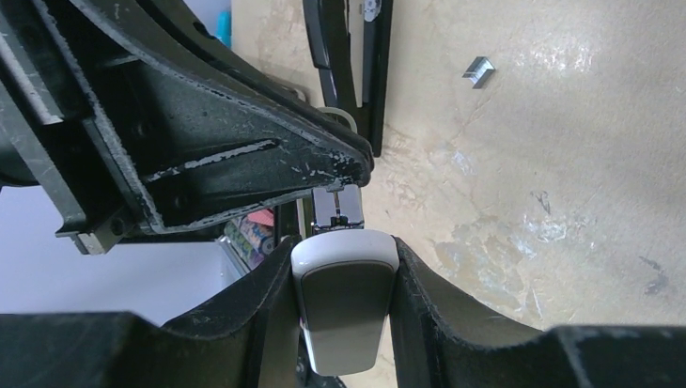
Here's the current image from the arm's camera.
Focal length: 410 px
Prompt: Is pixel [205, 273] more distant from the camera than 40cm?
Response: Yes

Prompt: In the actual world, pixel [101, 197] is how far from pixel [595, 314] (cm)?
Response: 26.1

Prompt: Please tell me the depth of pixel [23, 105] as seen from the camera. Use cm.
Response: 12.2

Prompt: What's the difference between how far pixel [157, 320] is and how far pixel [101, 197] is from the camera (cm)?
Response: 73.3

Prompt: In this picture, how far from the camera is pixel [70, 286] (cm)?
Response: 74.8

